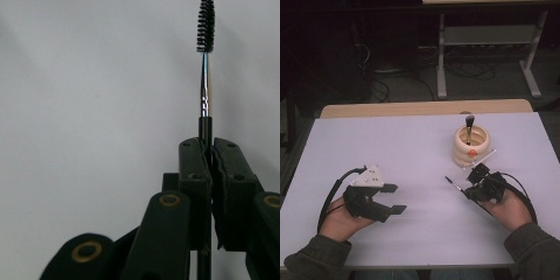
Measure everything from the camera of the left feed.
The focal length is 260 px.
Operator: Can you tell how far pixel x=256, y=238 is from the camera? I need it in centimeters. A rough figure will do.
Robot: 6 centimeters
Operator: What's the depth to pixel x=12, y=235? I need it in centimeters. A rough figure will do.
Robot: 14 centimeters
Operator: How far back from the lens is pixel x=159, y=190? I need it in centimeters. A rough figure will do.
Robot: 13 centimeters
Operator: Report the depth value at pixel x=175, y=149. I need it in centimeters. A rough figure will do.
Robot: 13 centimeters
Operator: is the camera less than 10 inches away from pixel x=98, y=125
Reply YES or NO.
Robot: YES
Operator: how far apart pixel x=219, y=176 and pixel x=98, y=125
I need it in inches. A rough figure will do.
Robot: 3 inches
